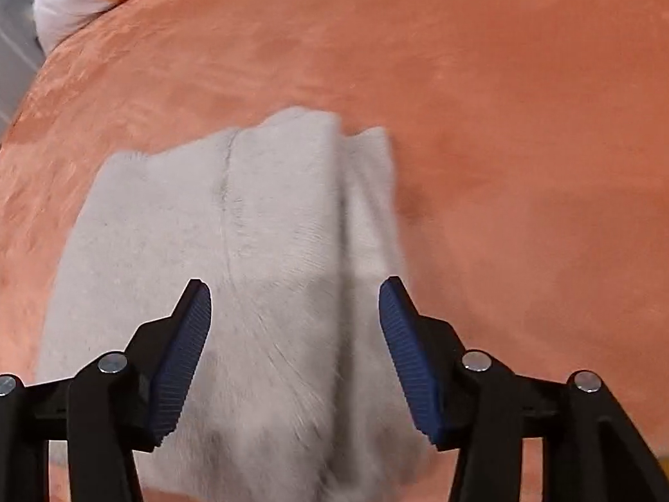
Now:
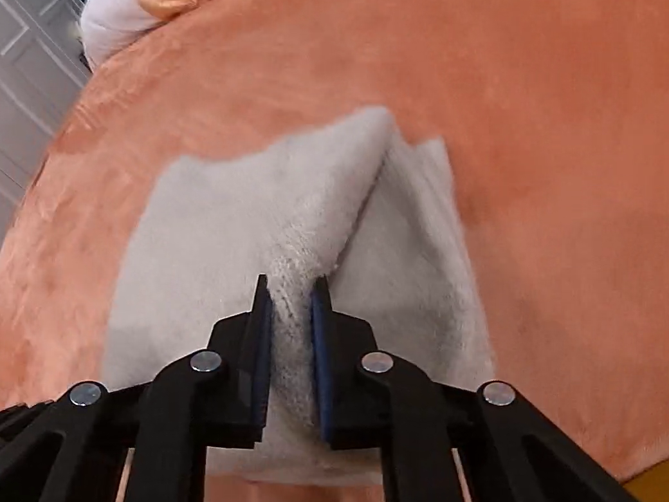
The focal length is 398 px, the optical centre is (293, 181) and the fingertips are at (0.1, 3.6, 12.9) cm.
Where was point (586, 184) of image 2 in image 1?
[538, 180]
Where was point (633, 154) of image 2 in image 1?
[592, 149]
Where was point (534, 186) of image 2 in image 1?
[481, 182]
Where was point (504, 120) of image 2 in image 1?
[452, 109]
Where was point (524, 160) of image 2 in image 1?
[472, 152]
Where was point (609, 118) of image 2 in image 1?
[567, 110]
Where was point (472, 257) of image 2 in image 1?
[409, 257]
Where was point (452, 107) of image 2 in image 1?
[397, 94]
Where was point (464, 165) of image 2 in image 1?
[407, 156]
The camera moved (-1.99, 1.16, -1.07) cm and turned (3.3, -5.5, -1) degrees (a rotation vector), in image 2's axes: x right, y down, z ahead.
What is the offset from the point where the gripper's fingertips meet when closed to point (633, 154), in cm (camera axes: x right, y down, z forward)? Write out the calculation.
Same point in image 1: (592, 149)
Lens distortion: too large to triangulate
Depth ≈ 19.6 cm
Right of the camera ≈ 23.3 cm
Down from the camera ≈ -1.8 cm
Offset = (right, down, depth) - fingertips = (23.3, -1.8, 19.6) - (0.1, 3.6, 12.9) = (23.2, -5.4, 6.7) cm
If I closed now, would that point be between the fingertips? no
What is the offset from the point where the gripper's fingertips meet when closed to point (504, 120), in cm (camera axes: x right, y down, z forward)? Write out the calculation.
Same point in image 1: (452, 109)
Lens distortion: too large to triangulate
Depth ≈ 27.7 cm
Right of the camera ≈ 16.5 cm
Down from the camera ≈ -4.8 cm
Offset = (right, down, depth) - fingertips = (16.5, -4.8, 27.7) - (0.1, 3.6, 12.9) = (16.4, -8.4, 14.8) cm
If I closed now, would that point be between the fingertips? no
